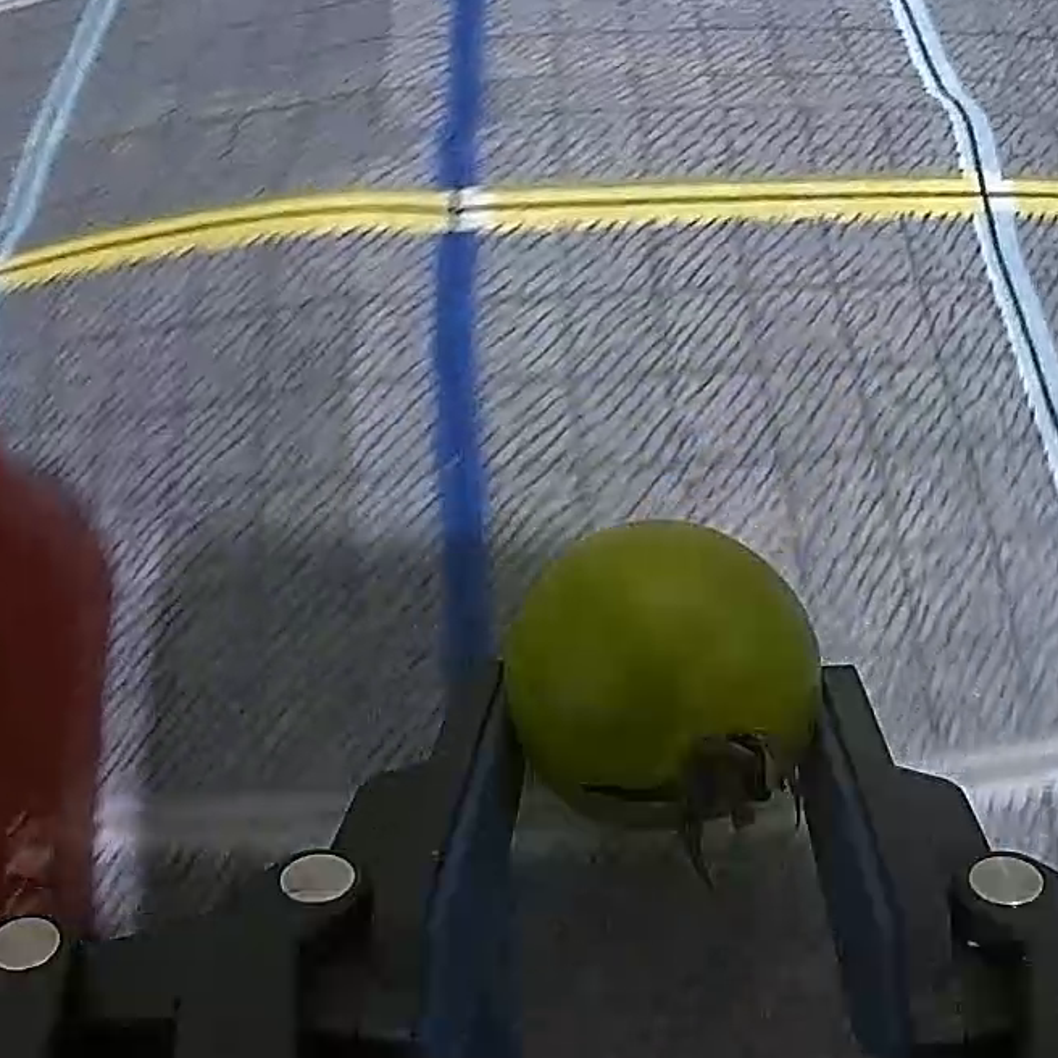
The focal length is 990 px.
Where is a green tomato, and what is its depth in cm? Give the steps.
Location: (665, 662)
Endpoints: (528, 597), (795, 757)
Size in pixels = sqrt((795 - 528)^2 + (757 - 597)^2) = 311 px
Actual size: about 3.2 cm
Distance from the camera = focal length * actual size / size in pixels = 990 * 3.2 / 311 = 10.2 cm
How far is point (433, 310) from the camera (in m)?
0.173
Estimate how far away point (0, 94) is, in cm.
20.3
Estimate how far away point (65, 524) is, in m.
0.132
